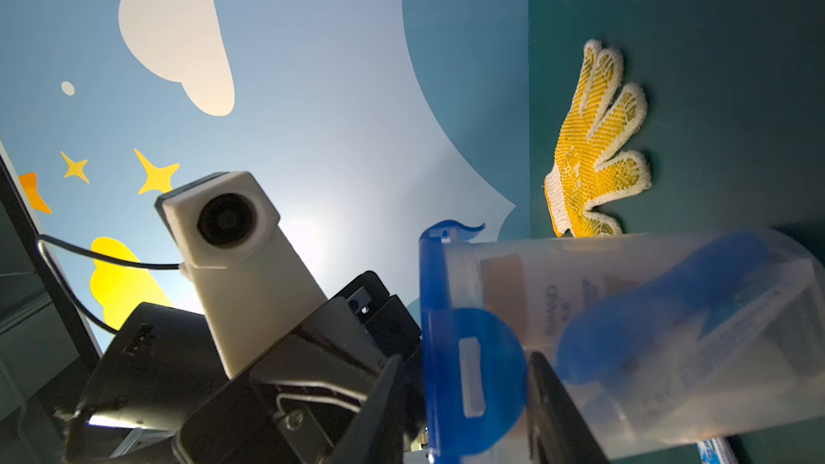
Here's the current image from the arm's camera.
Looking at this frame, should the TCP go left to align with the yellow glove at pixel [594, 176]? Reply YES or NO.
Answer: NO.
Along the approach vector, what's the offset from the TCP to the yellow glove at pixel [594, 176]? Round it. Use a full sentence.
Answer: Measured along the approach axis, the fingertips are short of the yellow glove at pixel [594, 176] by 21 centimetres.
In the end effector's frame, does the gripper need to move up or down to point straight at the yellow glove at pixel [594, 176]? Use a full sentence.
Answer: In the tool frame, the vertical direction toward the yellow glove at pixel [594, 176] is down.
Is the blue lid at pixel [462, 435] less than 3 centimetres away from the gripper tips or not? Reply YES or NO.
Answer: YES.
